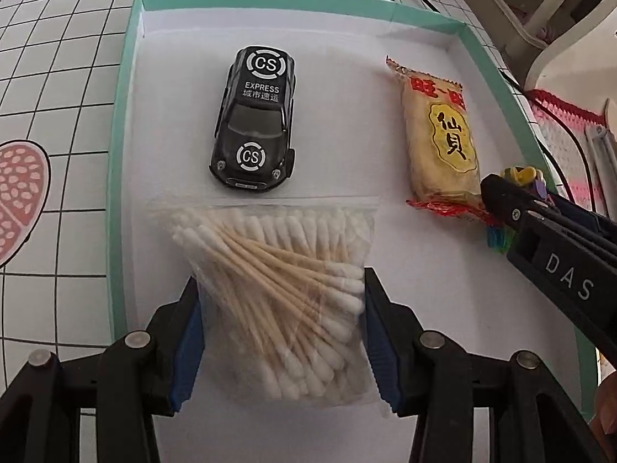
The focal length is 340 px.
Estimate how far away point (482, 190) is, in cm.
15.0
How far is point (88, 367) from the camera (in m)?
0.068
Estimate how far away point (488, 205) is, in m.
0.147
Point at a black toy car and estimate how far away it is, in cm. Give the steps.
Location: (253, 157)
Edge pixels: (219, 112), (290, 123)
Apparent span = √((290 - 219)² + (123 - 112)²) = 72 px
Physical span ≈ 3.0 cm
Distance = focal length × physical span / apparent span = 340 × 3.0 / 72 = 14.2 cm
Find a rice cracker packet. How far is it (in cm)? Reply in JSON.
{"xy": [443, 160], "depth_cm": 14.6}
